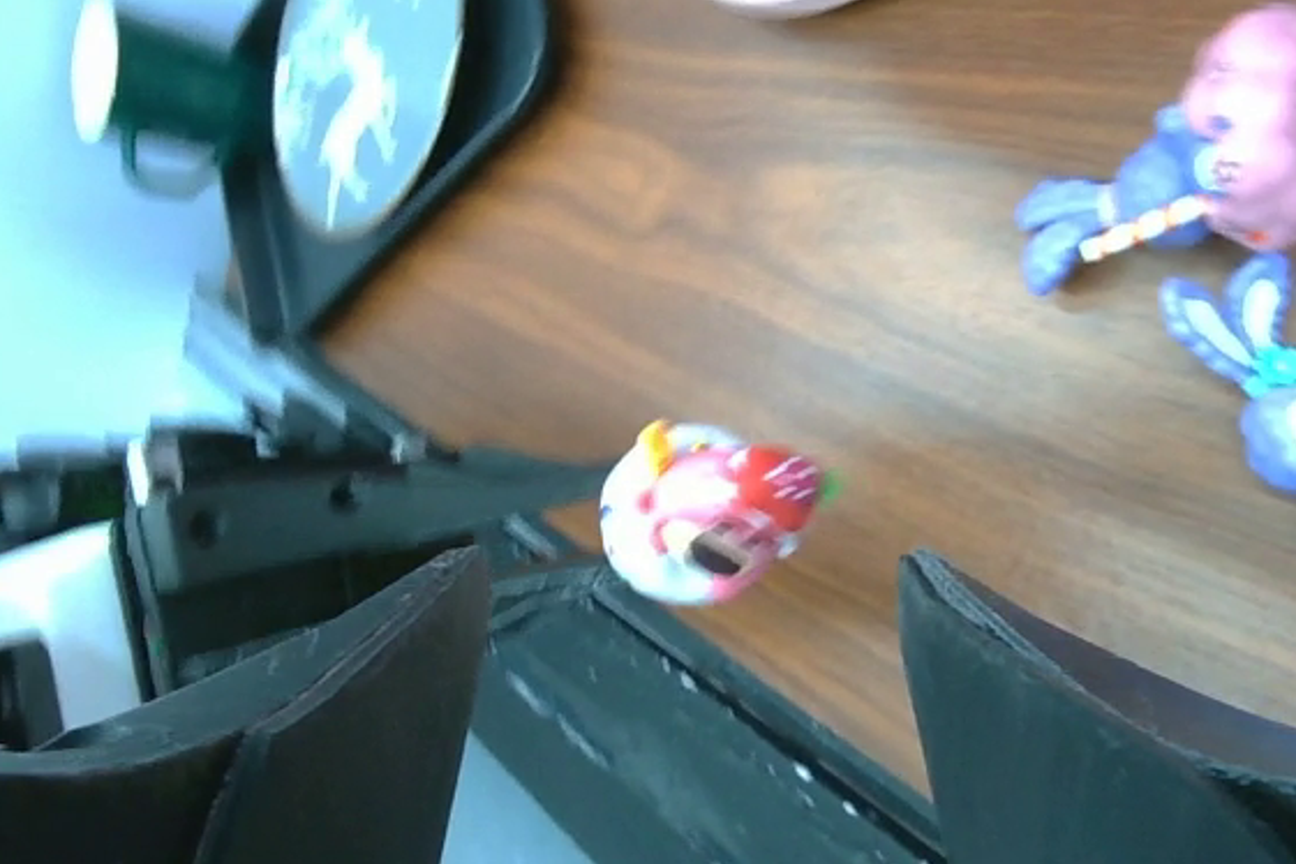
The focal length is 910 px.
Operator: width of the strawberry-capped toy near x=705, y=507? A rough figure will do.
Robot: 0.04 m
Operator: The black tray or the strawberry-capped toy near x=705, y=507: which one is nearer the camera?
Robot: The strawberry-capped toy
